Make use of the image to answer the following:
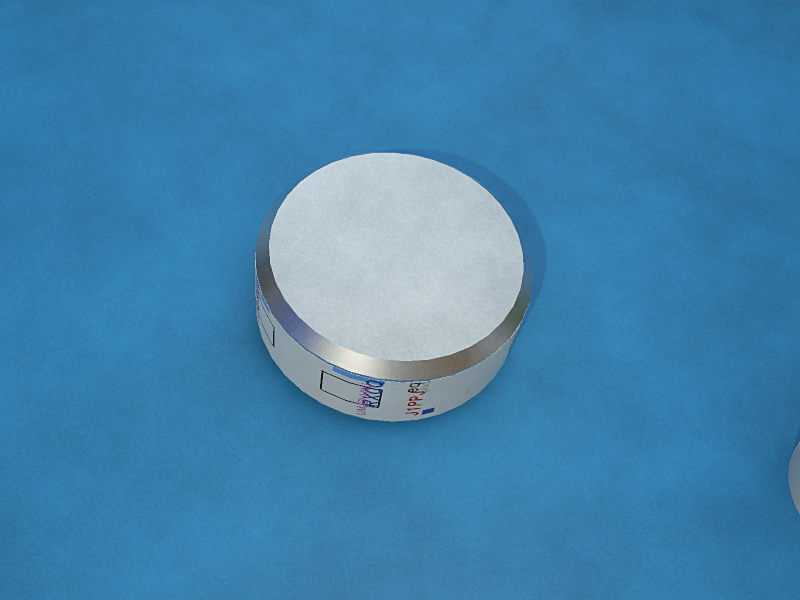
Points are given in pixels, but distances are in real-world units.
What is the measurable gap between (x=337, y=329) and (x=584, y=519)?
9.4cm

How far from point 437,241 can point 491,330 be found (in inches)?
1.34

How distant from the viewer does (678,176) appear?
35.8cm

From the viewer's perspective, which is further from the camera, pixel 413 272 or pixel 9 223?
pixel 9 223

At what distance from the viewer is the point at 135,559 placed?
0.255m

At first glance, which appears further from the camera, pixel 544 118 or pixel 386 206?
pixel 544 118

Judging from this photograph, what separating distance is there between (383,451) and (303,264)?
0.202ft

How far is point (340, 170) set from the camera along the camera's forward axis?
29.4cm

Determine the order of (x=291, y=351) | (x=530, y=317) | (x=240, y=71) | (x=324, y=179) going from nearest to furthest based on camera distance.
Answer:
(x=291, y=351)
(x=324, y=179)
(x=530, y=317)
(x=240, y=71)

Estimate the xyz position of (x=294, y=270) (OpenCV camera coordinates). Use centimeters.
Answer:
(-3.1, -0.9, 27.1)

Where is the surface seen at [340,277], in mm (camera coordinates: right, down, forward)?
(-17, -7, 272)

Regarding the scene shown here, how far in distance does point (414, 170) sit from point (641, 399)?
4.11 inches

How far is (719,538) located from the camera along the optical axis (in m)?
0.279

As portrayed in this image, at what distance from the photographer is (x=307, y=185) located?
0.289 m

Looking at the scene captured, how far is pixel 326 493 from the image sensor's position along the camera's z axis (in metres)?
0.272

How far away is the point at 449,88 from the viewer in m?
0.370

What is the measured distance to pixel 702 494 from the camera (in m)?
0.286
